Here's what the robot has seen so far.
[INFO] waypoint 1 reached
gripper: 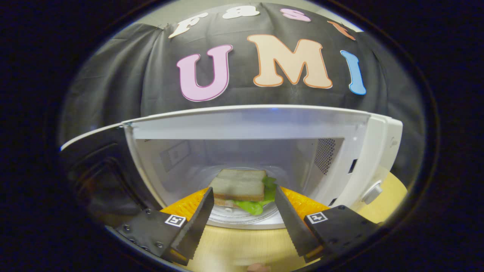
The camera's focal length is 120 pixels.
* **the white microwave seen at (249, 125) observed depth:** 0.107 meters
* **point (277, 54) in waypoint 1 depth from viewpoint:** 0.411 meters
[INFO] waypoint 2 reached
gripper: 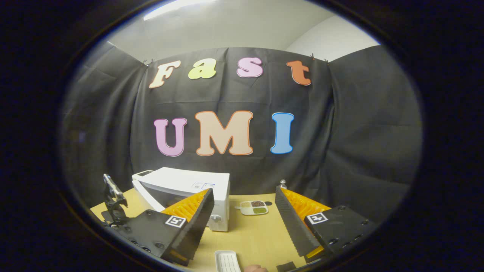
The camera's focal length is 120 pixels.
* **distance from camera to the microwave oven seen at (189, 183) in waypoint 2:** 0.469 meters
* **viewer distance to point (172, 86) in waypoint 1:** 0.459 meters
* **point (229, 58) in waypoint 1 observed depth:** 0.439 meters
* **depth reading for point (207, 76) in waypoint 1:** 0.469 meters
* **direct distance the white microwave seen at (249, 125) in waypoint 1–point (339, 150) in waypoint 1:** 0.114 meters
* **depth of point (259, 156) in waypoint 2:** 0.819 meters
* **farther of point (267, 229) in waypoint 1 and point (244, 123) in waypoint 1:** point (267, 229) in waypoint 1
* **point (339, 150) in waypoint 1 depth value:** 0.111 meters
